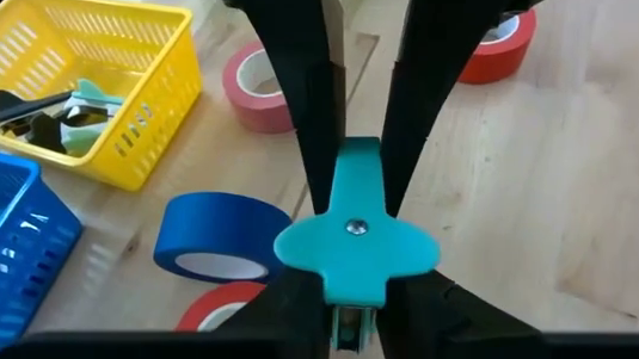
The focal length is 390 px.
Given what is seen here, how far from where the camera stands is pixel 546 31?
0.26m

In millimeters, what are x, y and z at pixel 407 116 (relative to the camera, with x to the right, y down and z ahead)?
(22, -16, 96)

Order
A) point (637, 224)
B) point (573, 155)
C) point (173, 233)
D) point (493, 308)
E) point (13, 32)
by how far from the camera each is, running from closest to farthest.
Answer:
1. point (493, 308)
2. point (173, 233)
3. point (637, 224)
4. point (573, 155)
5. point (13, 32)

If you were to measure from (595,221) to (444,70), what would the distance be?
0.16 m

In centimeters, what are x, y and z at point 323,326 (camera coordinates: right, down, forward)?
(0.1, 2.6, 6.9)

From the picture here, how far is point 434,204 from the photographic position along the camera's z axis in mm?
208

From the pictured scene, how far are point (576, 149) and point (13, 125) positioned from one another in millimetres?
353

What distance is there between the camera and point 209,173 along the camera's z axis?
23.9 cm

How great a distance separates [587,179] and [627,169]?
0.02 m

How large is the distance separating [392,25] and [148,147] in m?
0.19

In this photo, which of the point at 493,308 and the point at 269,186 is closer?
the point at 493,308

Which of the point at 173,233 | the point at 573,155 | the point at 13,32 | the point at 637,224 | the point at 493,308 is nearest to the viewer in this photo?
the point at 493,308

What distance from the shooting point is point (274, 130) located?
0.798 ft

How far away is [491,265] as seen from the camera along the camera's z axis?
188 mm

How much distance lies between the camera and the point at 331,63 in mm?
94

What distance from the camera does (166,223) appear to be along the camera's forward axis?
0.535 ft

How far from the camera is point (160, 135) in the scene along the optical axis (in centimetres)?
23.8

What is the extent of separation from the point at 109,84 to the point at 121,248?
13.7 centimetres

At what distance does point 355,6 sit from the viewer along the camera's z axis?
11.66 inches

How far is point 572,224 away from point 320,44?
170mm

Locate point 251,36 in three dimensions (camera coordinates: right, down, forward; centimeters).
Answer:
(-5.2, -11.0, 29.6)

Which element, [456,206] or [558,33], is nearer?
[456,206]

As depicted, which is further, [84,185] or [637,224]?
[84,185]
